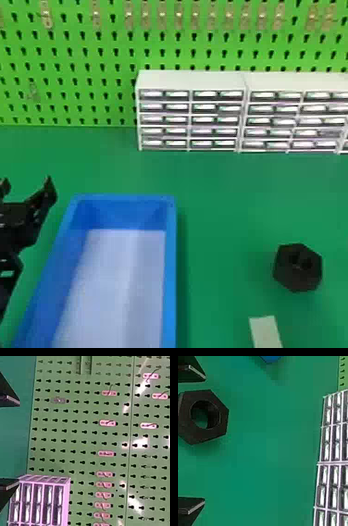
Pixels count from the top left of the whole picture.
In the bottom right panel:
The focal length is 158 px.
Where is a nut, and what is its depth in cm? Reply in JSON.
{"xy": [181, 424], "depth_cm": 23.7}
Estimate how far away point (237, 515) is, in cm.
34.9
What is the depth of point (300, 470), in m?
0.552
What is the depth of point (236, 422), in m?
0.374
